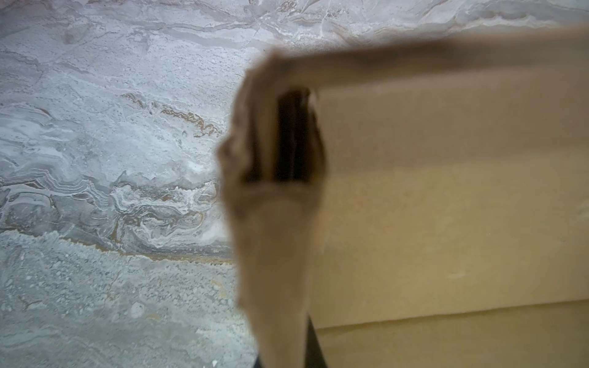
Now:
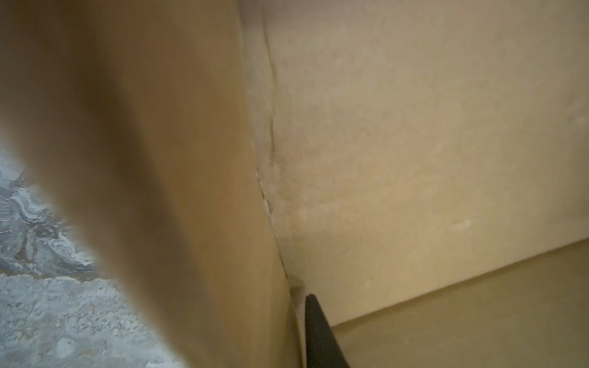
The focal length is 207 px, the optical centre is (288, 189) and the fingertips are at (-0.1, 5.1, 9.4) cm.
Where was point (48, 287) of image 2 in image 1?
[129, 262]
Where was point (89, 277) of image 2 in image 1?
[159, 257]
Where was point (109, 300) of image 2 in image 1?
[172, 276]
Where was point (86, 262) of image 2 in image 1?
[158, 245]
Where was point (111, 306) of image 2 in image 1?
[174, 281]
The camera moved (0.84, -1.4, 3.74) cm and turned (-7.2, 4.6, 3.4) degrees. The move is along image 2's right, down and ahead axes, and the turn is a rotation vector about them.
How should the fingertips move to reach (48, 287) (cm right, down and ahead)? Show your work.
Match in image 1: (129, 262)
Lens distortion: small
Corrected for the turn = (129, 262) rotated by (7.2, -4.6, -3.4) degrees = (112, 248)
Shift in x = 112 − 48 = 64 px
Pixels from centre = 112 − 288 = -176 px
Depth = (focal length × move right − pixels from centre × move ahead) ÷ shift = (207 × 0.84 − (-176) × 3.74) ÷ 64 = (173.88 − (-658.24)) ÷ 64 = 832.12 ÷ 64 = 13.0 cm
Right of the camera ≈ -15.2 cm
Down from the camera ≈ 5.8 cm
Offset = (right, down, depth) − fingertips = (-15.2, 5.8, 13.0) − (-0.1, 5.1, 9.4) = (-15.1, 0.7, 3.6) cm
Between the fingers? no
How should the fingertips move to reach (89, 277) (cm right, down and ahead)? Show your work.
Match in image 1: (159, 257)
Lens distortion: small
Corrected for the turn = (159, 257) rotated by (7.2, -4.6, -3.4) degrees = (144, 240)
Shift in x = 144 − 89 = 55 px
Pixels from centre = 144 − 288 = -144 px
Depth = (focal length × move right − pixels from centre × move ahead) ÷ shift = (207 × 0.84 − (-144) × 3.74) ÷ 55 = (173.88 − (-538.56)) ÷ 55 = 712.44 ÷ 55 = 13.0 cm
Right of the camera ≈ -12.5 cm
Down from the camera ≈ 5.1 cm
Offset = (right, down, depth) − fingertips = (-12.5, 5.1, 13.0) − (-0.1, 5.1, 9.4) = (-12.4, 0.0, 3.6) cm
Between the fingers? no
